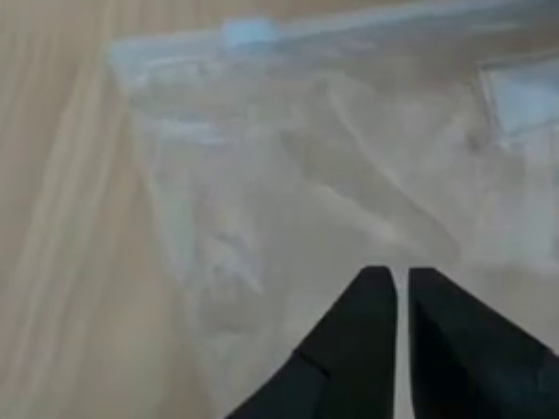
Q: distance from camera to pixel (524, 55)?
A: Approximately 20.4 centimeters
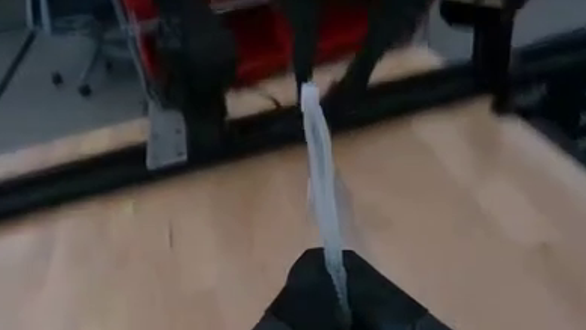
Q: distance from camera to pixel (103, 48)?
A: Approximately 302.2 centimeters
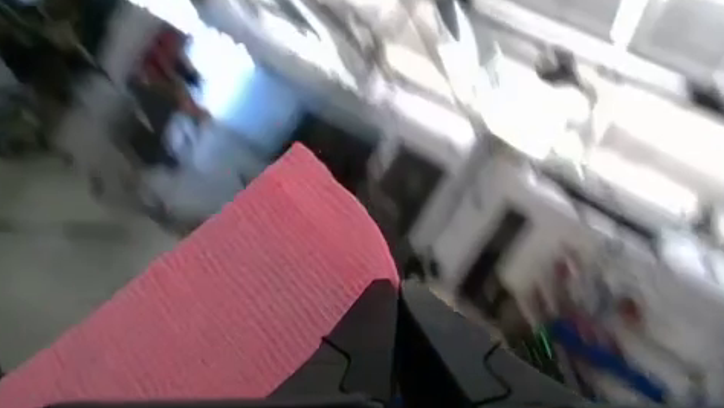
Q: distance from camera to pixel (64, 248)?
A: Approximately 301.1 centimeters
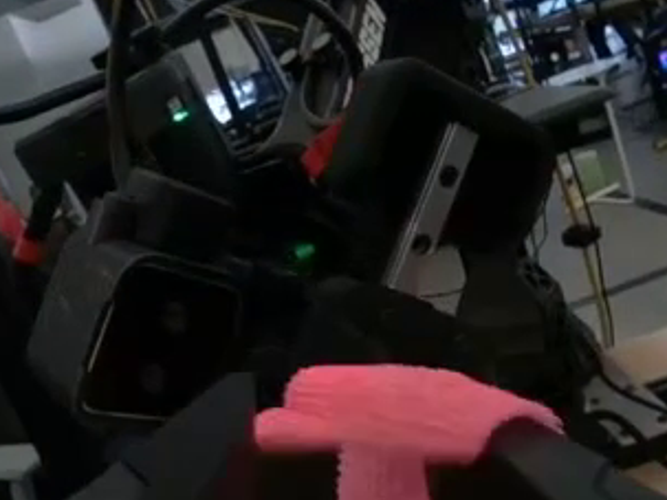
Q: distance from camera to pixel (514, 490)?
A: Approximately 7.5 centimeters
